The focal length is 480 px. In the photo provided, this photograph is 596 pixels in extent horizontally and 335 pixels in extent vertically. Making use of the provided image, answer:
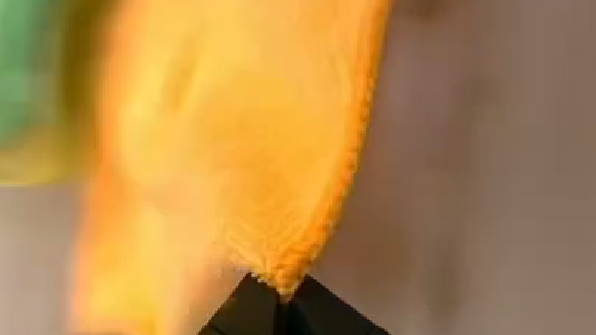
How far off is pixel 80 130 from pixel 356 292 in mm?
213

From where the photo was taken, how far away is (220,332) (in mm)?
69

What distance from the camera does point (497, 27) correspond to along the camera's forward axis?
322 mm

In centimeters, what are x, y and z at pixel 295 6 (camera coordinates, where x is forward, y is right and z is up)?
(14.2, -0.1, 4.6)

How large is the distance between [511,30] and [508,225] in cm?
12.1

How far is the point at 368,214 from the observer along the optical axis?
1.049 feet

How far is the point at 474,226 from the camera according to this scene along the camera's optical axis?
0.310m

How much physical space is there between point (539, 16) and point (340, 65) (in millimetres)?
237

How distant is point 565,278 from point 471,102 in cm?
12.0

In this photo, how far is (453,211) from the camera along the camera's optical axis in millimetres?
313

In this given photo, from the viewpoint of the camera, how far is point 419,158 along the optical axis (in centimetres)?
31.9

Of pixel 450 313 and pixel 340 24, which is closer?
pixel 340 24

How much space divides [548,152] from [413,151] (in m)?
0.077

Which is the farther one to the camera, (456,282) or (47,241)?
(47,241)

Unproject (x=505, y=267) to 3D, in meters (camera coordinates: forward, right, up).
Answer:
(0.305, 0.126, -0.062)

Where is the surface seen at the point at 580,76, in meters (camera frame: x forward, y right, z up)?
(0.312, 0.167, 0.054)

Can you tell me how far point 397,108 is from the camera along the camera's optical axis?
0.325m

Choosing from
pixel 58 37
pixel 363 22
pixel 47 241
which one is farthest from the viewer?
pixel 47 241

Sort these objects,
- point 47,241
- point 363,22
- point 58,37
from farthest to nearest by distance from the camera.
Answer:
point 47,241, point 58,37, point 363,22

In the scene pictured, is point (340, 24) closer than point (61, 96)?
Yes

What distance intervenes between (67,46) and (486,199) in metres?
0.281

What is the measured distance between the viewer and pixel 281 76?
143mm

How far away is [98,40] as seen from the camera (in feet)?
0.965
